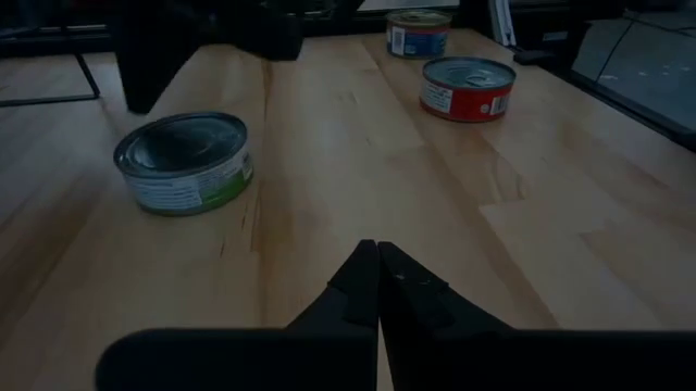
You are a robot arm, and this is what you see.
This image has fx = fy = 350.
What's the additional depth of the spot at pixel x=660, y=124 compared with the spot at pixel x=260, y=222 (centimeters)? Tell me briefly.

My estimate is 8.8 centimetres.

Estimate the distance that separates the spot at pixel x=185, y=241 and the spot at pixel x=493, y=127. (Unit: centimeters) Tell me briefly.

Looks like 25.7 centimetres.

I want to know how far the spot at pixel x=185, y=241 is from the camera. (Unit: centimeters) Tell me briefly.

Approximately 20.4 centimetres.

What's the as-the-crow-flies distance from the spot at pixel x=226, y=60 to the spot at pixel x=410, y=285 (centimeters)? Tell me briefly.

roughly 46.7 centimetres

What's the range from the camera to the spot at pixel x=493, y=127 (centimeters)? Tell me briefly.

Close to 30.5 centimetres.

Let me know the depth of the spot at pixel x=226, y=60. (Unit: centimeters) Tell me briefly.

It's about 45.9 centimetres away.

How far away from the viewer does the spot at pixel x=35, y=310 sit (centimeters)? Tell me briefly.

16.9 centimetres or so.

